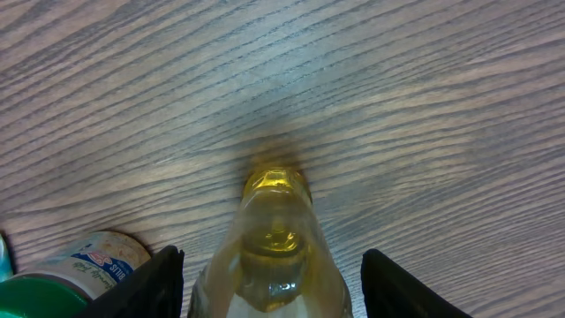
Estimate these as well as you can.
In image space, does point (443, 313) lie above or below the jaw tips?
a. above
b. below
b. below
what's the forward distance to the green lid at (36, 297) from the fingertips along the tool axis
1.4 cm
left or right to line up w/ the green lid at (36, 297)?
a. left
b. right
a. left
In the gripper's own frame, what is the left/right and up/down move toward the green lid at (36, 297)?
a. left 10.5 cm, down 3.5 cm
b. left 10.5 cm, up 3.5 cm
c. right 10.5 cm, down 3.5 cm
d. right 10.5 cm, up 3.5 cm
a. left 10.5 cm, down 3.5 cm
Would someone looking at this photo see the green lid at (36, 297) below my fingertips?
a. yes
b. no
a. yes
